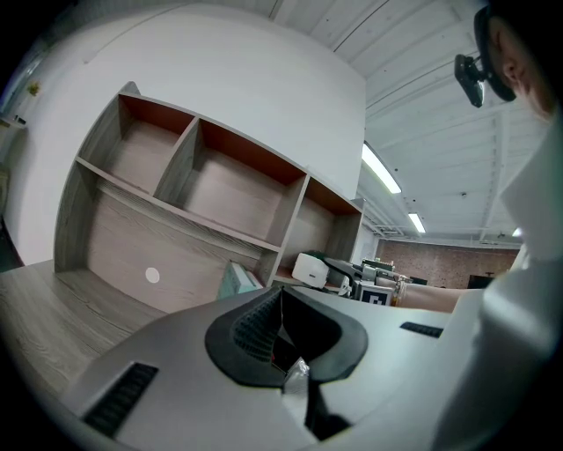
So how far away from us is the spot at pixel 205,188 in this picture?

roughly 35.1cm

The spot at pixel 287,209 or the spot at pixel 378,247, which one's closer?

the spot at pixel 287,209

The spot at pixel 177,148 is how far from the camera?

roughly 21.2cm

Tell me the distance from the viewpoint to the spot at pixel 172,177.

roughly 24.8cm

How much greater is the camera distance to the spot at pixel 398,258 than to the spot at pixel 301,124?

roughly 328.3cm

Estimate the distance that separates the spot at pixel 301,124 and the spot at pixel 177,148.

roughly 47.6cm

